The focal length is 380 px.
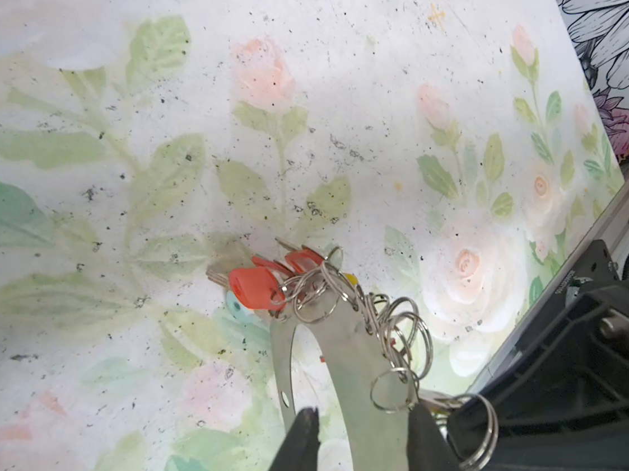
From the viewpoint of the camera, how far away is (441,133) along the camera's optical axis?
1.085ft

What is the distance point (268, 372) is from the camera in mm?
241

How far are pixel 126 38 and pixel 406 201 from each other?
213 mm

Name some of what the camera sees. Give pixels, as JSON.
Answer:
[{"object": "yellow tag", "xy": [349, 277]}]

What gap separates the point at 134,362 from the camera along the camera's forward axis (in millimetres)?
213

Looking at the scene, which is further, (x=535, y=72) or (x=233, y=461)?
(x=535, y=72)

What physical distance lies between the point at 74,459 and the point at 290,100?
0.221m

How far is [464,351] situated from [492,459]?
0.226 metres

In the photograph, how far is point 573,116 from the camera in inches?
17.26

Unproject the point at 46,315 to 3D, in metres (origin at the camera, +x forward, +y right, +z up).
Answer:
(0.201, -0.124, -0.035)

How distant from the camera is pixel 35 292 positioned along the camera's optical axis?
0.655ft

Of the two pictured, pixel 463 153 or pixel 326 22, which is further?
pixel 463 153

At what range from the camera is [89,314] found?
207 millimetres

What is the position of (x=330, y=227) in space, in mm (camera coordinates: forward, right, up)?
(271, 13, 6)

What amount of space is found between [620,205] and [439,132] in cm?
34.2

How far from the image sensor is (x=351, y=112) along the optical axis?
0.290 meters

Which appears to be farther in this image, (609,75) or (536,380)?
(609,75)

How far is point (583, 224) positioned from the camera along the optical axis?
421 millimetres
